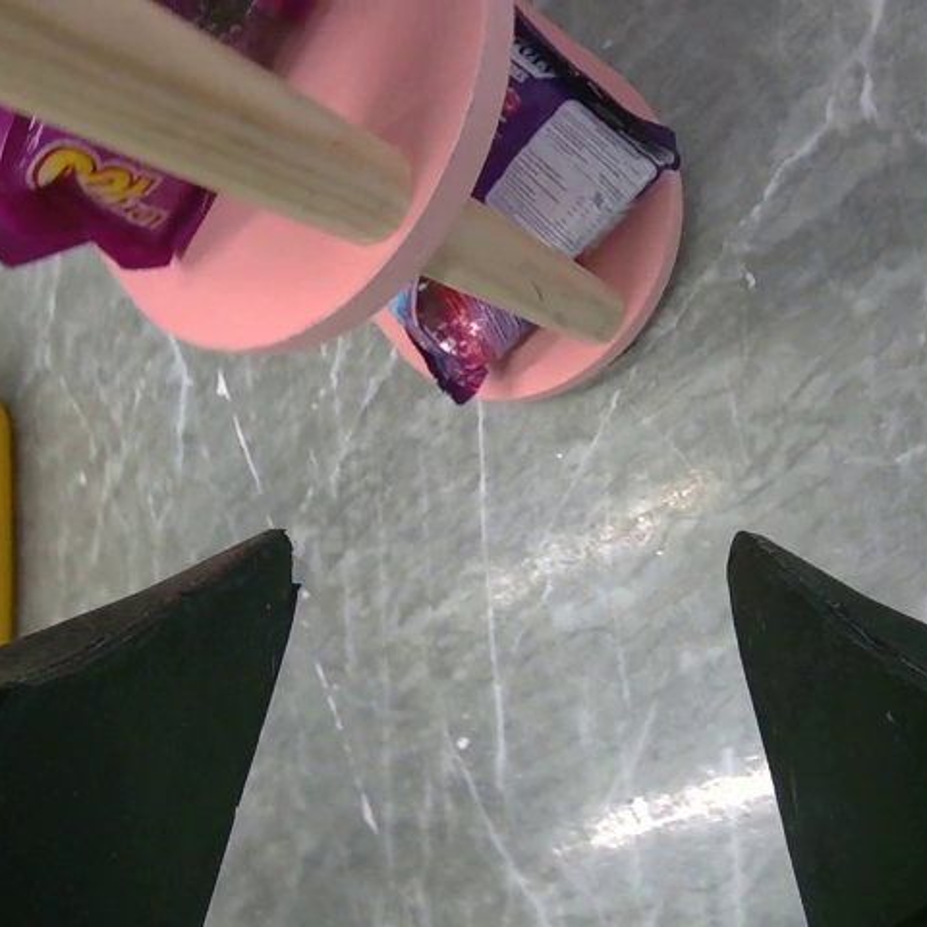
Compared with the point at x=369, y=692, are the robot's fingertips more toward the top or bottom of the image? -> top
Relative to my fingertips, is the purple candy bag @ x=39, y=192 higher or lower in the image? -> higher
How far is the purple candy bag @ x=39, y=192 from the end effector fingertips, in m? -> 0.174m
